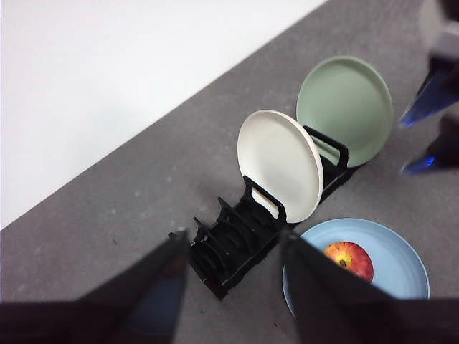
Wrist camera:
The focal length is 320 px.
* **the blue plate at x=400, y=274 offset from gripper (L/R):** 0.238 metres right
* **the black plate rack at x=226, y=247 left or right of hand:** Left
* **gap fingertips the red apple:** 0.363 metres
* **axial distance tip to the blue plate:** 0.274 metres
